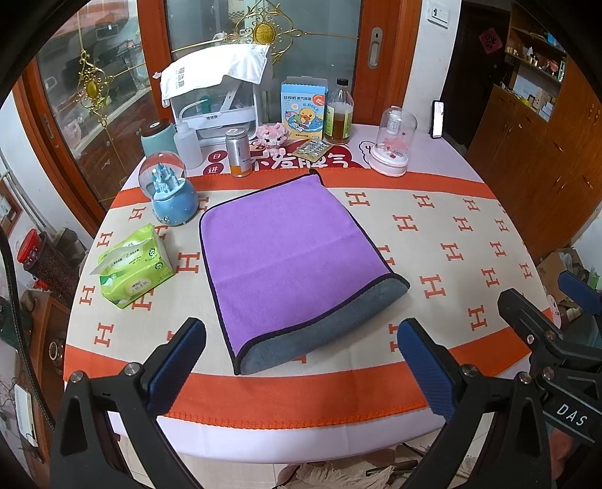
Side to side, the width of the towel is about 29.6 centimetres.
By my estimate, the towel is 39.4 centimetres from the camera.
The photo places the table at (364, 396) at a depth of 27.3 centimetres.
